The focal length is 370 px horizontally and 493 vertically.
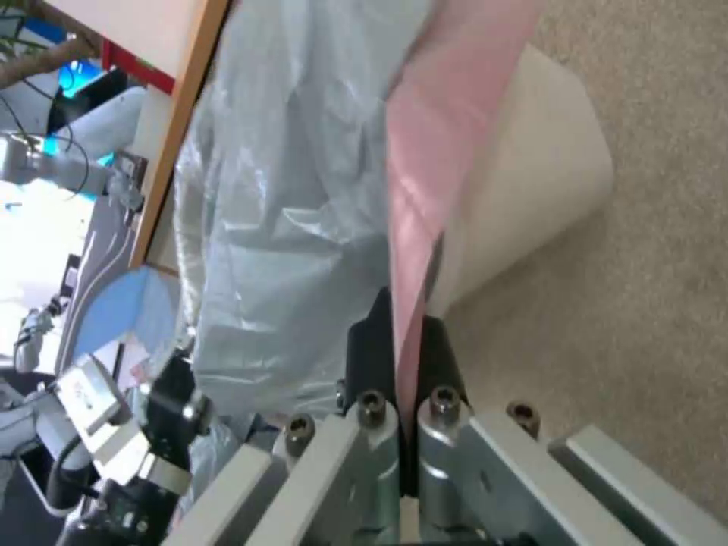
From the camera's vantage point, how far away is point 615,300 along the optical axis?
1.321ft

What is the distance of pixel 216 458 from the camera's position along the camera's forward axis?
74.6 cm

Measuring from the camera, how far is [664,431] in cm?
34.4

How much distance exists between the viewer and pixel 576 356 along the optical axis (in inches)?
16.65

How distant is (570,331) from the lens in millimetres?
434

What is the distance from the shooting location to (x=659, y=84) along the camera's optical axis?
0.412 m

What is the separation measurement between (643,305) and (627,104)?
186 millimetres

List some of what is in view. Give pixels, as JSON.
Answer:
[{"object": "pink band", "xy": [447, 122]}, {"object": "cream trash can", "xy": [531, 174]}]

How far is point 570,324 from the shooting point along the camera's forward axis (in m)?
0.436

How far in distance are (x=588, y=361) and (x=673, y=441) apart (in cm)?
9.2

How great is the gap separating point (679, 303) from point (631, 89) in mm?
203

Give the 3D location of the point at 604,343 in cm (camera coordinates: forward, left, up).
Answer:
(40.4, -26.4, -5.4)

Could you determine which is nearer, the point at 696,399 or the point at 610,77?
the point at 696,399

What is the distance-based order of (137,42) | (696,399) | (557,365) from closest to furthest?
(696,399) → (557,365) → (137,42)

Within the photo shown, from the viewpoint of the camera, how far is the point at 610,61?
459 mm

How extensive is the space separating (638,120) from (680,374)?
0.219 metres

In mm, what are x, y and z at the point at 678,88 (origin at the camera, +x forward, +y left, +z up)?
(397, -340, 154)
